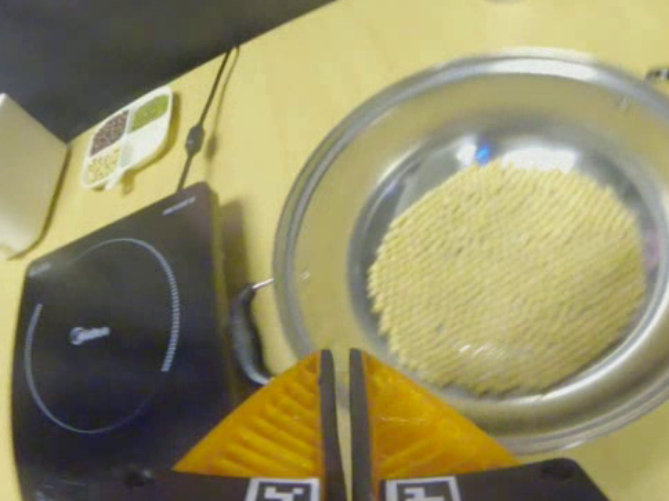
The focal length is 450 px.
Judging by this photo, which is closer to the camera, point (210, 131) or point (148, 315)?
point (148, 315)

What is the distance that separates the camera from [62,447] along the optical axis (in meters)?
0.278

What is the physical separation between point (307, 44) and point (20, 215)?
465 mm

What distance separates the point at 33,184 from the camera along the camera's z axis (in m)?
0.516

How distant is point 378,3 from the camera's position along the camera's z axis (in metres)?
0.491

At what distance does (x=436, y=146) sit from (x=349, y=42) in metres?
0.267

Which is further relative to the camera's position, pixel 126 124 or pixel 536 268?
pixel 126 124

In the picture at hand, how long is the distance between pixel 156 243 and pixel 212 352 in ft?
0.418

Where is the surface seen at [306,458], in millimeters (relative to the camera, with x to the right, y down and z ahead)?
(-6, 56, 94)

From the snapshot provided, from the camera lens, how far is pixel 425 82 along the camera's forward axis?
0.907 feet

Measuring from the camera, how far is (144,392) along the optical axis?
0.286m

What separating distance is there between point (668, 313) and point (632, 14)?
1.181 ft

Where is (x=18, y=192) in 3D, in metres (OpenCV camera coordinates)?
(-0.425, -0.066, 0.483)

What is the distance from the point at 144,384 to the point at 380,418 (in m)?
0.240

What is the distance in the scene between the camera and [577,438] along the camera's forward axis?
16.7 cm

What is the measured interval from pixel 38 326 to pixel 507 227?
42.6 centimetres

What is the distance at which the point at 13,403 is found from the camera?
0.320 m

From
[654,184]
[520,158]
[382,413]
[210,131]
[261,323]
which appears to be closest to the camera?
[382,413]

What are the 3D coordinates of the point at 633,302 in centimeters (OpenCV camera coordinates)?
(18.0, 4.5, 22.5)

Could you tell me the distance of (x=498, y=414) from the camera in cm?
22.2

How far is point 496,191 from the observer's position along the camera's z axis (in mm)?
299

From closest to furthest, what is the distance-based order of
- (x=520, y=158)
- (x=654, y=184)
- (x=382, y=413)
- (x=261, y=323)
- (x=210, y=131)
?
(x=382, y=413) → (x=654, y=184) → (x=520, y=158) → (x=261, y=323) → (x=210, y=131)
